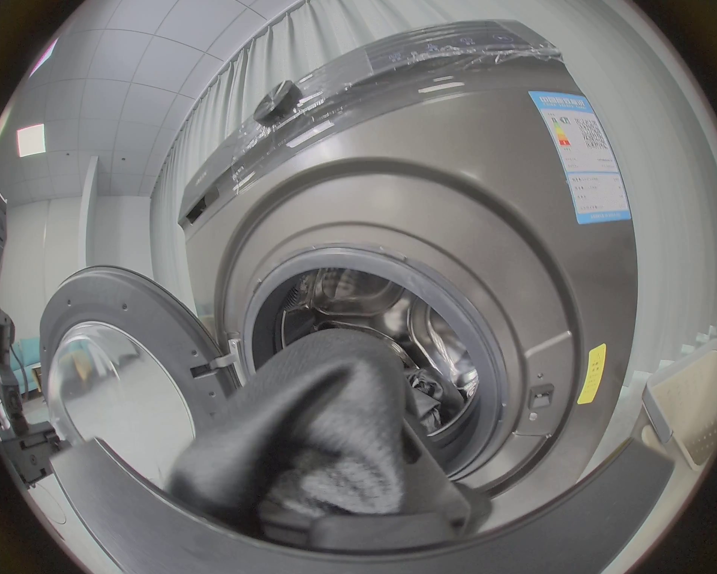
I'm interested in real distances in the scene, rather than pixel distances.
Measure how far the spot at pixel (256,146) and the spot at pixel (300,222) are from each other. About 10.9 cm.
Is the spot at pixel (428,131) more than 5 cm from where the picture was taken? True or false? True.
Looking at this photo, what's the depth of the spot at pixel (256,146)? 17.5 cm from the camera.
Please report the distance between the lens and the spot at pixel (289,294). Its depth is about 26.6 cm.
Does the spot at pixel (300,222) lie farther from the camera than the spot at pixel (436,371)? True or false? False.
